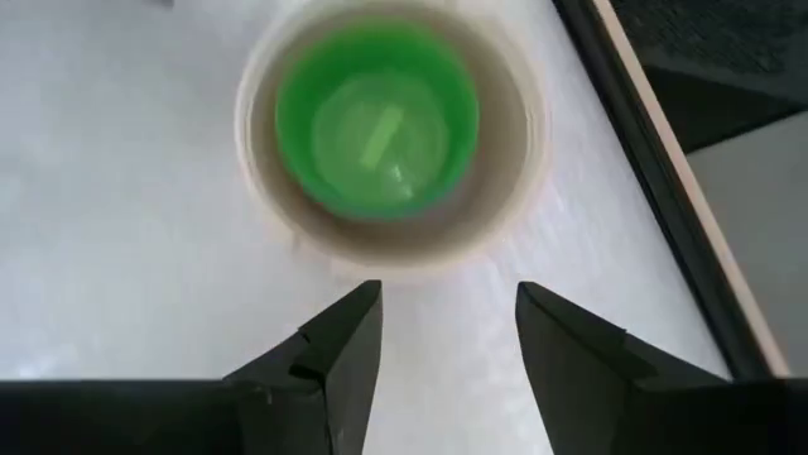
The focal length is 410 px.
How much further along its pointing direction must the tool tip go to reach the level of the bright green bowl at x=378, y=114 in inches? Roughly is fine. -> 7
Which way, and how far, should the hand shift sideways to be centered on the bright green bowl in inches? Roughly is fine. -> left 1
